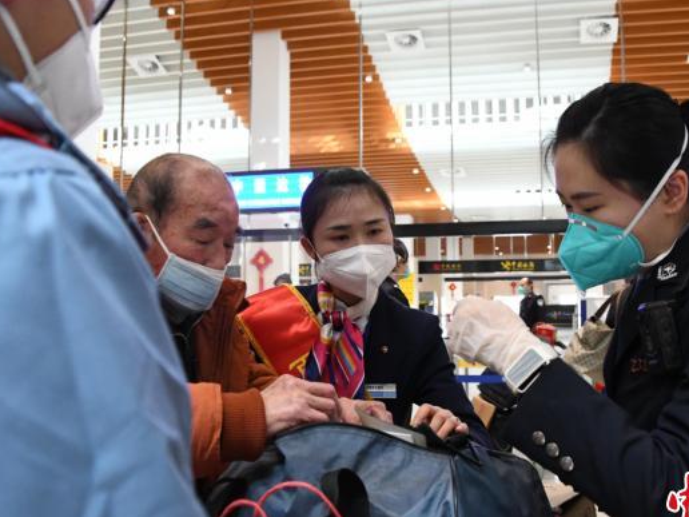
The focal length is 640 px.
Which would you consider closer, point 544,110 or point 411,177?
point 544,110

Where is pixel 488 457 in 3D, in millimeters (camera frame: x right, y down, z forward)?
(228, 316, 1013)

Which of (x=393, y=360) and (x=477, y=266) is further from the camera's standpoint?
(x=477, y=266)

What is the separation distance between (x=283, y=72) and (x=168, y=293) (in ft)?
25.7

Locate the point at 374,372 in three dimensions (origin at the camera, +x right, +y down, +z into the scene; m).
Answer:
(0.09, 0.33, 1.84)

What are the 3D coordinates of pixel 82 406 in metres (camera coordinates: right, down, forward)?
(-0.15, 0.09, 0.38)

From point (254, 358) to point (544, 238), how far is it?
16131 millimetres

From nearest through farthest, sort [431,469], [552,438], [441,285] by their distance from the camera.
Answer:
[431,469]
[552,438]
[441,285]

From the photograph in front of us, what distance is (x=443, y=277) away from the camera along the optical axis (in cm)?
1281

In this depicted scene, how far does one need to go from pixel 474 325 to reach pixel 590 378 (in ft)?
1.95

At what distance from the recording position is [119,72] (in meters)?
10.2

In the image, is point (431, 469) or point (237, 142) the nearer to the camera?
point (431, 469)

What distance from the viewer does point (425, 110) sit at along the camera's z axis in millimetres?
10972

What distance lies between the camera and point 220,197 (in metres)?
1.69

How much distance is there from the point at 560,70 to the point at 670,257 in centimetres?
908

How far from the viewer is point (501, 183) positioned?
14.3m

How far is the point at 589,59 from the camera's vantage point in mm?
9313

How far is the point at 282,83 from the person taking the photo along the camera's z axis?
8.91m

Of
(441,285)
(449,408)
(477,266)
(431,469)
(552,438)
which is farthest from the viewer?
(441,285)

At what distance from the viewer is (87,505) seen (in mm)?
376

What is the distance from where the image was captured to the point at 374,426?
1083 millimetres

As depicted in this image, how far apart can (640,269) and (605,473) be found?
0.56 meters

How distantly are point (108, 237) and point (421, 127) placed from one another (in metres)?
11.2
